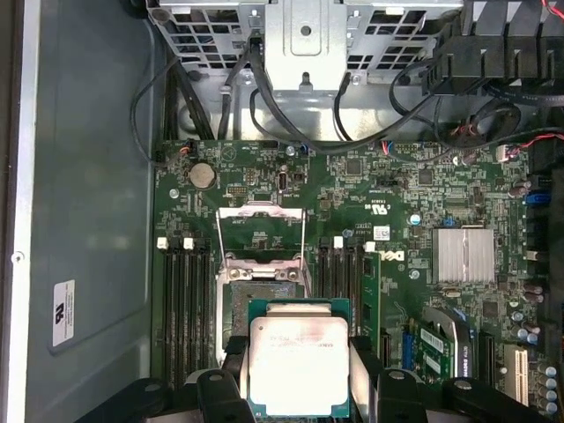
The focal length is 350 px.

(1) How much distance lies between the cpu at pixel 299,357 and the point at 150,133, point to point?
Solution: My estimate is 0.213 m.
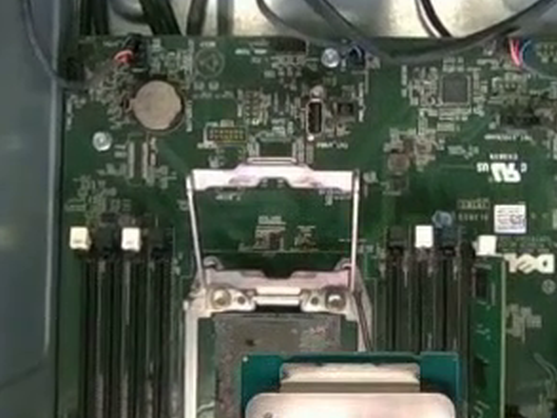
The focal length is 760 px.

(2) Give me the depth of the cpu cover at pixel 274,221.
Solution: 0.312 m.
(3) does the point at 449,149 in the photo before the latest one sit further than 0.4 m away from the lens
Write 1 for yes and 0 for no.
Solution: 0
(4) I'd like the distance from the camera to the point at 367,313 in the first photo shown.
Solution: The point at 367,313 in the first photo shown sits about 0.260 m away.
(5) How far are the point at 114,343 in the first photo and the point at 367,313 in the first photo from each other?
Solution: Best guess: 0.177 m.
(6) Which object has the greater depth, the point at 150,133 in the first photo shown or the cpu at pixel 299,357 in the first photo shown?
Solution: It would be the point at 150,133 in the first photo shown.
